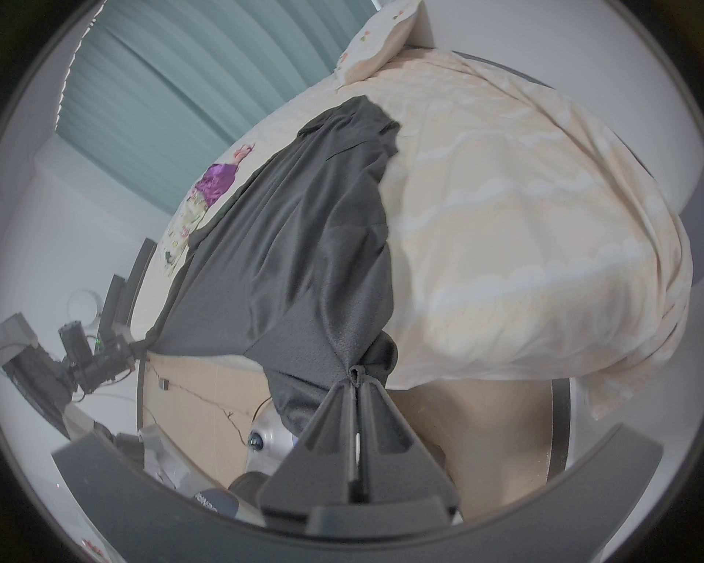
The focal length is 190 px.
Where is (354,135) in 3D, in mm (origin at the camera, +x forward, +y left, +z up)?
(248, -5, 224)

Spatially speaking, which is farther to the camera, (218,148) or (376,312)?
(218,148)

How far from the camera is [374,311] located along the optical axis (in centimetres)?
12.3

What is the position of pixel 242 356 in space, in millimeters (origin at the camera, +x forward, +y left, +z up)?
(183, 119, -82)

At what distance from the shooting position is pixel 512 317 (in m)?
0.101

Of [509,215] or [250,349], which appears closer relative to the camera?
[509,215]

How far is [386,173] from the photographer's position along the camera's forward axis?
192mm

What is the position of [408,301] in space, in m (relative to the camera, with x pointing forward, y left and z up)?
(0.135, -0.042, -0.014)

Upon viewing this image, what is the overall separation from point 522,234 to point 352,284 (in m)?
0.133

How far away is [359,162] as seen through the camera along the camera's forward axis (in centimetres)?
19.8

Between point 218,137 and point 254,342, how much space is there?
6.737 ft

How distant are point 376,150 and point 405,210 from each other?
0.334 ft

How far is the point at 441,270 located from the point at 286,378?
0.145m

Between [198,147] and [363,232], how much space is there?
226.3 cm

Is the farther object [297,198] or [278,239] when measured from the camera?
[297,198]

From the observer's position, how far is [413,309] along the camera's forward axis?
0.133 m

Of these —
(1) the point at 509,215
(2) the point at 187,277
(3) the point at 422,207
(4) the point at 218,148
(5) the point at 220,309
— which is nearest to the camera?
(1) the point at 509,215

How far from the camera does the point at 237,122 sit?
1.185 metres

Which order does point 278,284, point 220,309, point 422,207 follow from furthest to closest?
1. point 220,309
2. point 278,284
3. point 422,207

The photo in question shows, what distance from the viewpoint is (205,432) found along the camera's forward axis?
741 millimetres

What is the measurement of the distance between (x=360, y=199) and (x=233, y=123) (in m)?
1.954

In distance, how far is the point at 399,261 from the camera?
149 millimetres

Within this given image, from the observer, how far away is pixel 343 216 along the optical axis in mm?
159
